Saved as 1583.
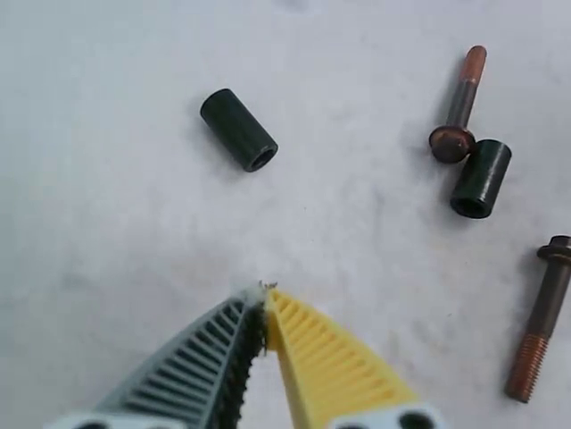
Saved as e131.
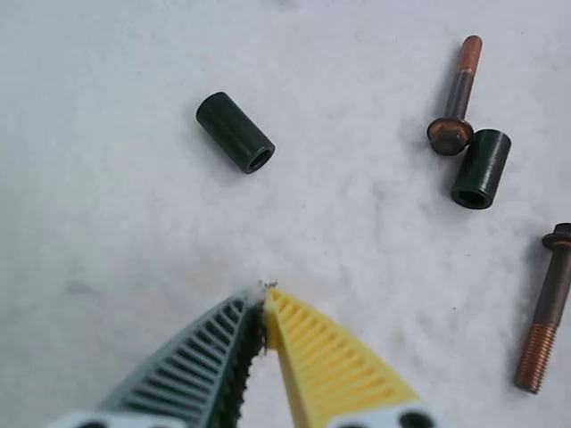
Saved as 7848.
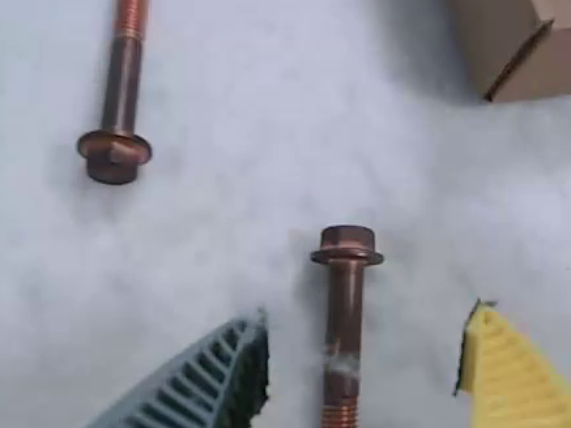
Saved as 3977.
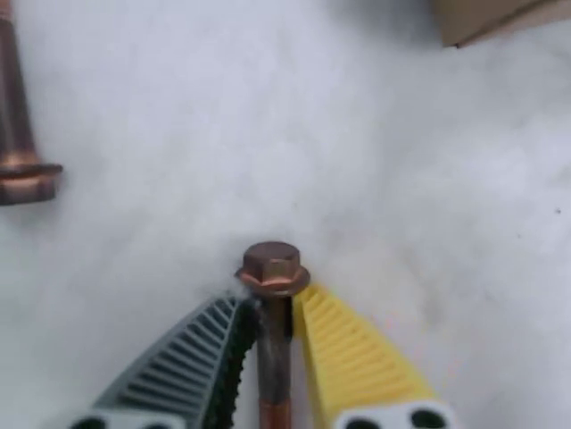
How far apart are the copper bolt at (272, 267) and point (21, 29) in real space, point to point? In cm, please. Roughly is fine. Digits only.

9

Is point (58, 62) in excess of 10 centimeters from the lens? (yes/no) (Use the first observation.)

Yes.

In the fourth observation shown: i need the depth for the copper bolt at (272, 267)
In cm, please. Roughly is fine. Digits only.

10

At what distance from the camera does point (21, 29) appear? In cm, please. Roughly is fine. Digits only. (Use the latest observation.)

10

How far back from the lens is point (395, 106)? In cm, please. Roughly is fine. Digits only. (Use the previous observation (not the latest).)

20

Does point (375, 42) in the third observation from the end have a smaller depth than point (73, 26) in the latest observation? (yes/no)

No.

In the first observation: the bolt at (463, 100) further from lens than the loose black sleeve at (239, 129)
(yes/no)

Yes.

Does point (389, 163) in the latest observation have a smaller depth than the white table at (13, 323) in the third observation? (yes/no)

Yes.

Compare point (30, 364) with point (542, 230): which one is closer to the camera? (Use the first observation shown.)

point (30, 364)

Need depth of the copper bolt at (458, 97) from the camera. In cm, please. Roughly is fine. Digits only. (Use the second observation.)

20

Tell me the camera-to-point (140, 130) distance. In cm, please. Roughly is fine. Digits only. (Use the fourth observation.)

11

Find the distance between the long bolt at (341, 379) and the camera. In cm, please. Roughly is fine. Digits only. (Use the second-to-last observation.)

16

